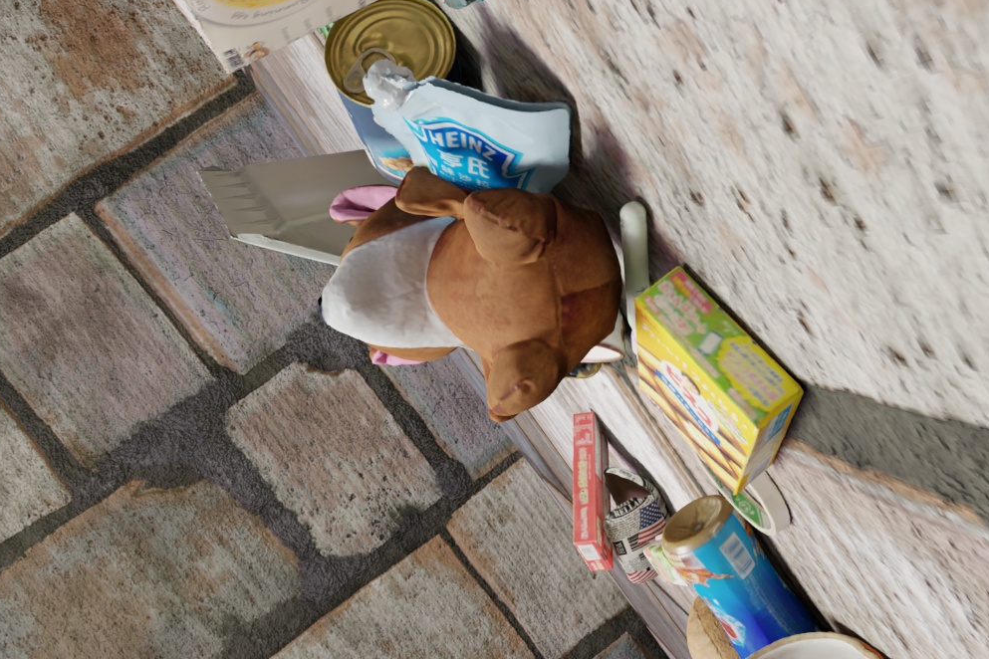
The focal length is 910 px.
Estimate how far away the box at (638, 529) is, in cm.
97.5
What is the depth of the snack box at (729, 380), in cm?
48.6
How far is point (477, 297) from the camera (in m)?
0.44
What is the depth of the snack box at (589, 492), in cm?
97.5
